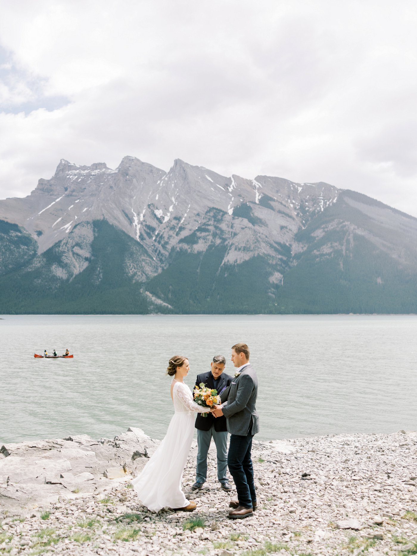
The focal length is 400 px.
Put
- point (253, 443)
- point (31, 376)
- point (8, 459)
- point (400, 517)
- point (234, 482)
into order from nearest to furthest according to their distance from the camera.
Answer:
point (400, 517) → point (234, 482) → point (8, 459) → point (253, 443) → point (31, 376)

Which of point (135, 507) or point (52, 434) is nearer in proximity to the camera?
point (135, 507)

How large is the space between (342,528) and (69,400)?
27.7 meters

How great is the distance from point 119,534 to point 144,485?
1.60m

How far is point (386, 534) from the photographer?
753cm

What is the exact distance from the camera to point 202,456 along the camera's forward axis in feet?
35.1

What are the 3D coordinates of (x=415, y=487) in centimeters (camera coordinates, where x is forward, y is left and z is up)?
(1055, -543, -548)

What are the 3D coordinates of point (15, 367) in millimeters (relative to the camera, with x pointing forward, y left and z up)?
(51125, 24478, -11321)

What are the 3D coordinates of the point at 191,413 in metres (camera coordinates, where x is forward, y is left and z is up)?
(9.40, 0.39, -3.17)

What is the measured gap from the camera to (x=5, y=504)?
9.67 metres

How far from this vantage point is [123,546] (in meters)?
7.30

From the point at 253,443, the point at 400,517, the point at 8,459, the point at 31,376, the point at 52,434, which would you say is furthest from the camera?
the point at 31,376

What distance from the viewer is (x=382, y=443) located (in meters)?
17.4

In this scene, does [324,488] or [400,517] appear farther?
[324,488]

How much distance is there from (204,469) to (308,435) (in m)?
12.2

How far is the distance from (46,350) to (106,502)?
58.4 m

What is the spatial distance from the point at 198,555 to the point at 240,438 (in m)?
2.30

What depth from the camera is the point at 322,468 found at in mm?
12820

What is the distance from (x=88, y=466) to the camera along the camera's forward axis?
13.1 metres

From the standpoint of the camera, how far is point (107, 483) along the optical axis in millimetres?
11406

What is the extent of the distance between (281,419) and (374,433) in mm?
5531

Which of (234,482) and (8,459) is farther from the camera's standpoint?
(8,459)

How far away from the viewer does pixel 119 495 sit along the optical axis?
10.1 metres
